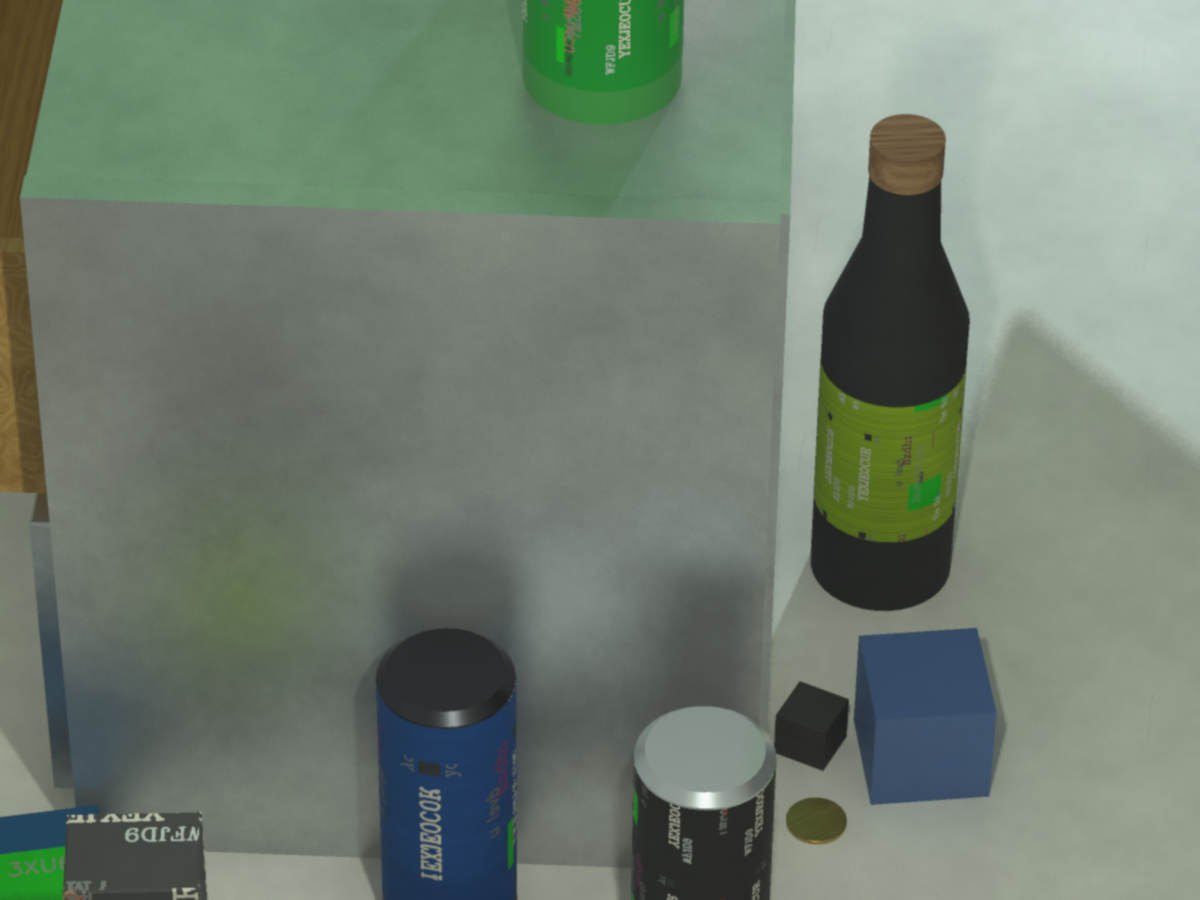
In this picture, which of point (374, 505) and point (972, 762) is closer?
point (374, 505)

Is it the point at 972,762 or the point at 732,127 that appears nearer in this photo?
the point at 732,127

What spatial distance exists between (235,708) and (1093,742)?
36.1 cm

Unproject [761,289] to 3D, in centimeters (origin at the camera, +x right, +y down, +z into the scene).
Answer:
(5.8, -5.7, 175.3)

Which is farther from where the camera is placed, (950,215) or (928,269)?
(950,215)

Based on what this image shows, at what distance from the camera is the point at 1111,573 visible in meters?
2.087

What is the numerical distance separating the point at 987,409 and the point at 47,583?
1.563ft

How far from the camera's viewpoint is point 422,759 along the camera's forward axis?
72.69 inches

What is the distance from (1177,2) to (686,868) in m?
0.719

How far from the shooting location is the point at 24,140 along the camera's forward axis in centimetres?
201.7

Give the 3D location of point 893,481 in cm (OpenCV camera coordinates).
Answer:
(12.1, 1.3, 201.9)

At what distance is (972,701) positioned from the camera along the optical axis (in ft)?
6.432

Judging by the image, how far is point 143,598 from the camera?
6.133 feet

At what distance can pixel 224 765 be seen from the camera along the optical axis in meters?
1.929

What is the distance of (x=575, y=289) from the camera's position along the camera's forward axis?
1.756m

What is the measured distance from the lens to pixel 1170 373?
7.164 ft

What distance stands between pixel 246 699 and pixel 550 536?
0.150 meters
